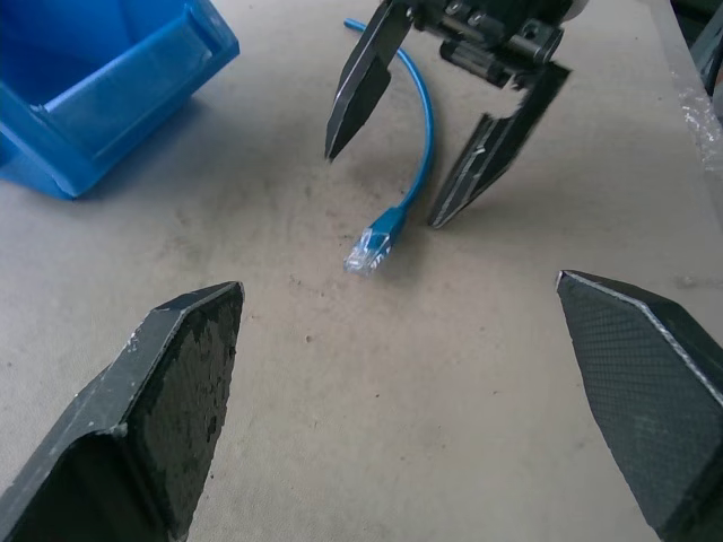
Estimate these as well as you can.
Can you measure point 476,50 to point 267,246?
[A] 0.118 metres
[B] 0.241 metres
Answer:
[A] 0.118 metres
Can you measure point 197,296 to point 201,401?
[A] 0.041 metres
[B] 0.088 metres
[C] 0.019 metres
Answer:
[C] 0.019 metres
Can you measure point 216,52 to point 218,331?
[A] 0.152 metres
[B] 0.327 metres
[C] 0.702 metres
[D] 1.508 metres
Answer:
[A] 0.152 metres
